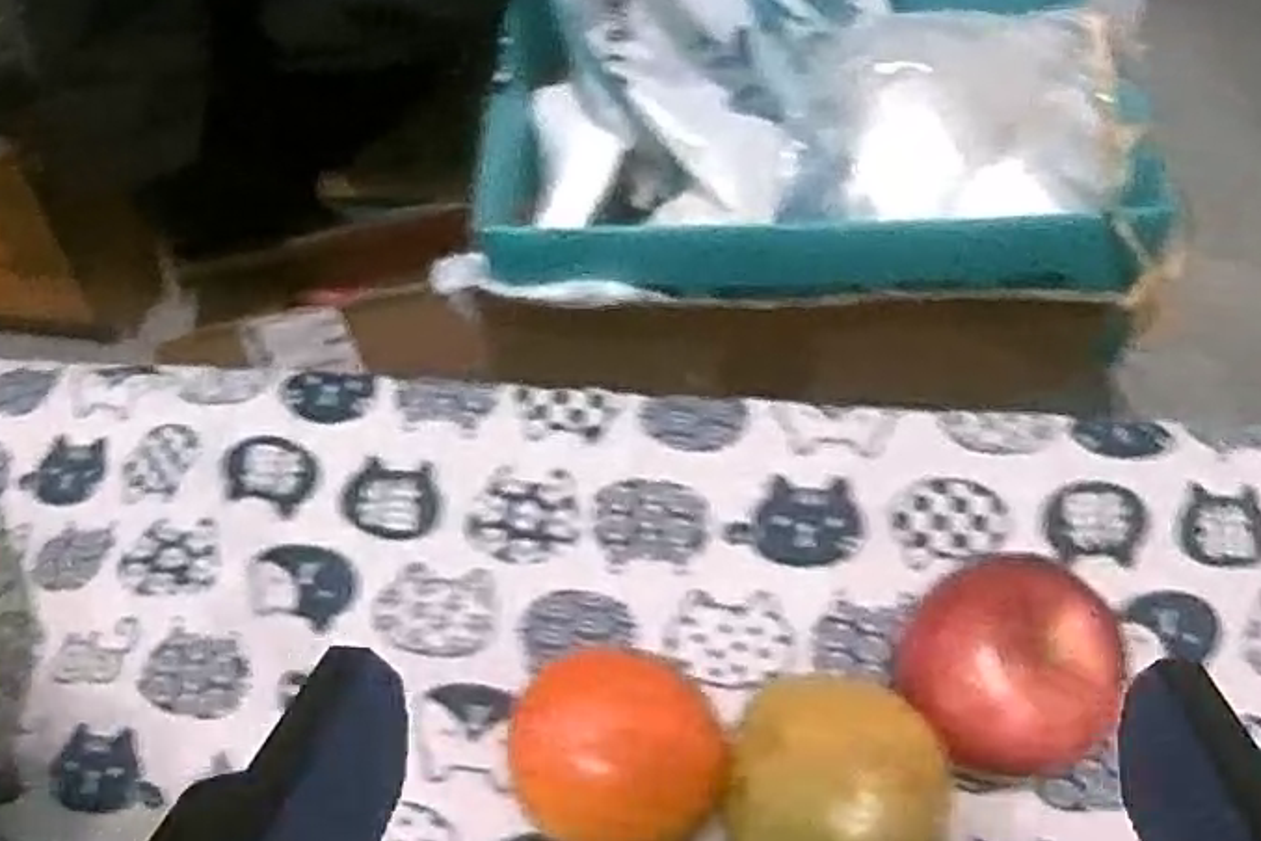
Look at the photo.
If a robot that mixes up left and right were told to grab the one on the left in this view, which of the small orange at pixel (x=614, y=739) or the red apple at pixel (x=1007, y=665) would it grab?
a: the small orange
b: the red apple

b

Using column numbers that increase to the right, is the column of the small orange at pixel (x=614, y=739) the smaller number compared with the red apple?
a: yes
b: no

a

